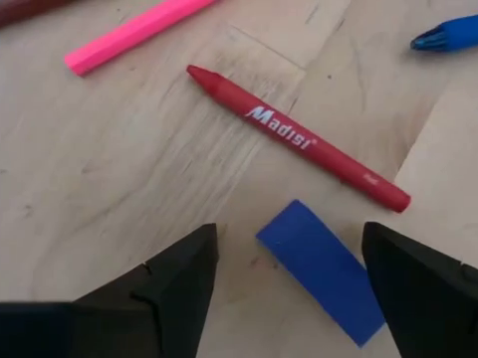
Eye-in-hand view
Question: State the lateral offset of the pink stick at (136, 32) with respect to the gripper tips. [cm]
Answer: Roughly 5.1 centimeters left for the pink stick at (136, 32).

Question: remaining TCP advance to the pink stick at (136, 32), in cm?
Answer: 2.0 centimeters ahead.

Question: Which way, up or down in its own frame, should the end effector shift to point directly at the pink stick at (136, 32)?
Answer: In gripper coordinates, pointing straight at the pink stick at (136, 32) requires the gripper to move up.

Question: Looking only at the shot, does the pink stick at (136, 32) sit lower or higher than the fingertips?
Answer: The pink stick at (136, 32) is higher in the shot.

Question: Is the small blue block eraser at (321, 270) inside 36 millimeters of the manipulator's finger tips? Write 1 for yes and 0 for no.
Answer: 1

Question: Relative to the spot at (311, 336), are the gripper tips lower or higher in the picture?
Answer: In the picture, the gripper tips appear higher than the spot at (311, 336).

